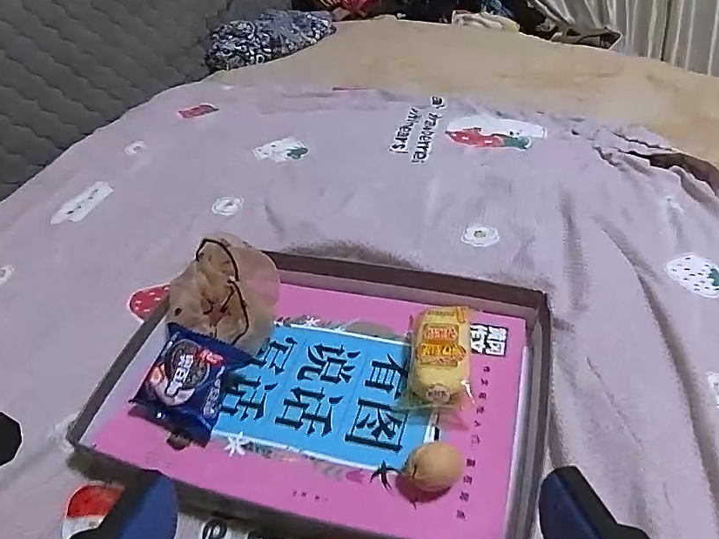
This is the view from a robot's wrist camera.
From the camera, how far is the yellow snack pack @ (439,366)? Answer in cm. 36.0 cm.
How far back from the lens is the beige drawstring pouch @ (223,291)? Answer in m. 0.414 m, roughly.
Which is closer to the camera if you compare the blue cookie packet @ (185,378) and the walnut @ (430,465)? The walnut, by the look of it.
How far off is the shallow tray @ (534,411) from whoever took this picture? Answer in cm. Somewhere near 35.1 cm.
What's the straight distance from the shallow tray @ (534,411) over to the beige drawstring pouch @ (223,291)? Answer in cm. About 25.2 cm apart.
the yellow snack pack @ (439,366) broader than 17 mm yes
